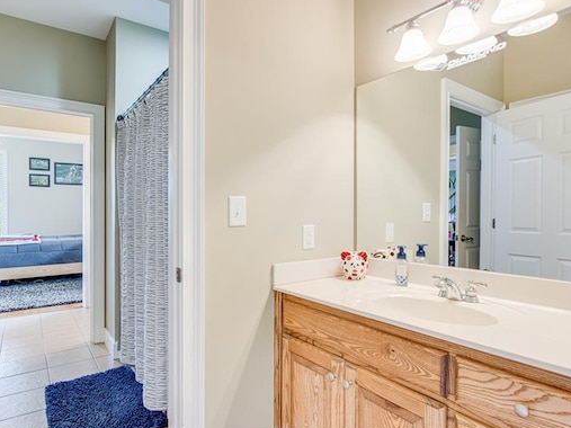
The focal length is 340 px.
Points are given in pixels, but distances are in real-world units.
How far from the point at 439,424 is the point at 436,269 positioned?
0.74m

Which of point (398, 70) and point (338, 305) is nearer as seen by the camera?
point (338, 305)

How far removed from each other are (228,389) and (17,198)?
22.6 feet

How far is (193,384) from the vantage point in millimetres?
1350

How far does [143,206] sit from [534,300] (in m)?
2.04

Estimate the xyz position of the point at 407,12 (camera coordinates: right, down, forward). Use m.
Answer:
(0.60, -0.99, 1.70)

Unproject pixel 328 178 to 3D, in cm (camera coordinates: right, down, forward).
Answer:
(23, -19, 182)

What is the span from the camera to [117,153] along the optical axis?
2.68m

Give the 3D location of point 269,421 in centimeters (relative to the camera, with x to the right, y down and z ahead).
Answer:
(-8, 98, 156)

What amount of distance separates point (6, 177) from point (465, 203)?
7.60 meters

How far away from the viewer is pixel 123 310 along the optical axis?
236 cm

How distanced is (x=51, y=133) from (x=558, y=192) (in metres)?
5.96

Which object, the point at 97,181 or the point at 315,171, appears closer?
the point at 315,171

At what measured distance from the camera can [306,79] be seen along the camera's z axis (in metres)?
1.74

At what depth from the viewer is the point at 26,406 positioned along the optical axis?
1.94m

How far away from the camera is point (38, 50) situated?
2.74m

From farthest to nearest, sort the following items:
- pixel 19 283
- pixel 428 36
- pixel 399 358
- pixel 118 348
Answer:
pixel 19 283
pixel 118 348
pixel 428 36
pixel 399 358

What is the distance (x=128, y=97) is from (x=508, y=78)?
2622 millimetres

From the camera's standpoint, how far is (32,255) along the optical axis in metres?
4.94

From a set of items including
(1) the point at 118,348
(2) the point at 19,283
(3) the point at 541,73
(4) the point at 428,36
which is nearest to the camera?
(3) the point at 541,73

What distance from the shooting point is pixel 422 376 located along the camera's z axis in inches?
40.9

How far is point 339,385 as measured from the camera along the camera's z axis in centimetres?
129
